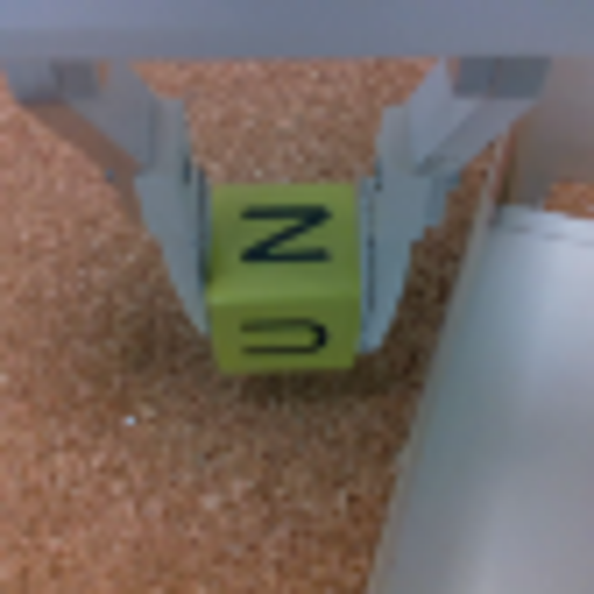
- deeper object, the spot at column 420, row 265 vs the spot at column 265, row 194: The spot at column 420, row 265
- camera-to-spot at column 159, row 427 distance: 8.5 inches
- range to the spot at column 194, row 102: 10.8 inches
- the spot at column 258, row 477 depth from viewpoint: 8.0 inches
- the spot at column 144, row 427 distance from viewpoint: 8.5 inches
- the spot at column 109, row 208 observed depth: 10.1 inches
